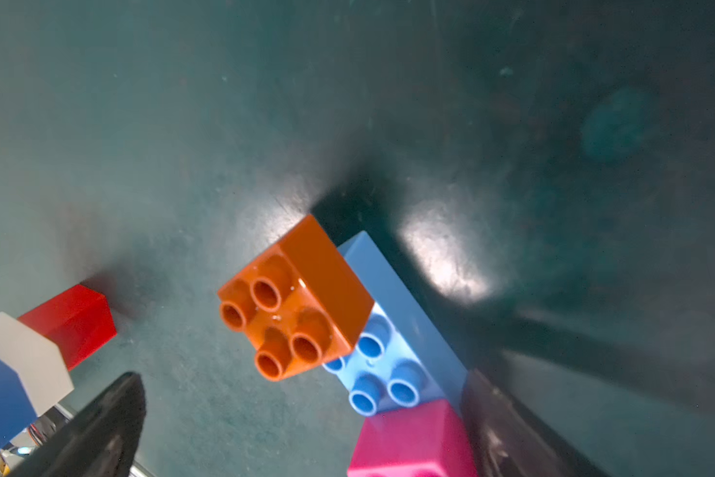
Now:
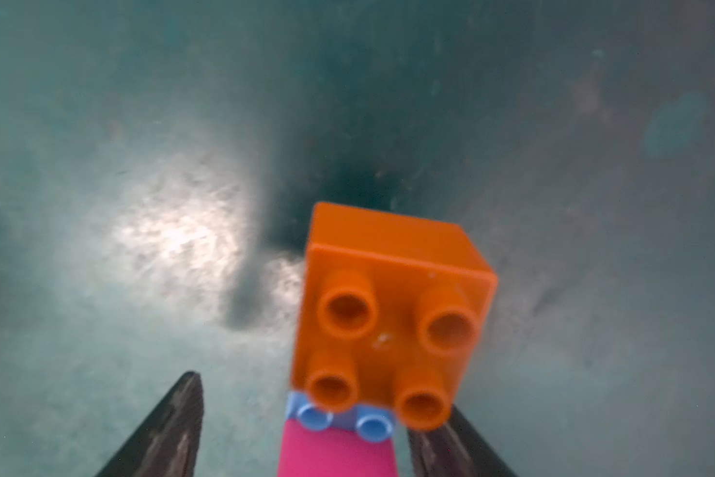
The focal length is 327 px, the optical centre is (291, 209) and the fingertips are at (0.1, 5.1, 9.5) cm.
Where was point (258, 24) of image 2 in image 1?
[248, 98]
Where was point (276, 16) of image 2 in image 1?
[257, 91]
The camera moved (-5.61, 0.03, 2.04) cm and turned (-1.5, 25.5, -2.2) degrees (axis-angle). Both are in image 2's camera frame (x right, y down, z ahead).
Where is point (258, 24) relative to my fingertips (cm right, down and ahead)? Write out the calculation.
Same point in image 1: (248, 98)
Lens distortion: small
With the camera's turn undone = (248, 98) rotated by (1.5, -25.5, 2.2) degrees = (83, 62)
Disparity in x = 83 - 258 = -175 px
Pixels from centre = 83 - 291 = -208 px
Depth = (focal length * move right - pixels from centre * move ahead) / disparity = (327 * (-5.61) - (-208) * 2.04) / (-175) = (-1834.47 - (-424.32)) / (-175) = -1410.15 / (-175) = 8.1 cm
Right of the camera ~ -0.8 cm
Down from the camera ~ -4.3 cm
From the fingertips = (right, down, depth) - fingertips = (-0.8, -4.3, 8.1) - (0.1, 5.1, 9.5) = (-0.9, -9.4, -1.4) cm
Between the fingers? no
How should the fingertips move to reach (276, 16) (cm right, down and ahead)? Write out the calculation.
Same point in image 1: (257, 91)
Lens distortion: small
With the camera's turn undone = (257, 91) rotated by (1.5, -25.5, 2.2) degrees = (96, 56)
Disparity in x = 96 - 276 = -180 px
Pixels from centre = 96 - 291 = -195 px
Depth = (focal length * move right - pixels from centre * move ahead) / disparity = (327 * (-5.61) - (-195) * 2.04) / (-180) = (-1834.47 - (-397.8)) / (-180) = -1436.67 / (-180) = 8.0 cm
Right of the camera ~ -0.4 cm
Down from the camera ~ -4.4 cm
From the fingertips = (right, down, depth) - fingertips = (-0.4, -4.4, 8.0) - (0.1, 5.1, 9.5) = (-0.5, -9.5, -1.5) cm
Between the fingers? no
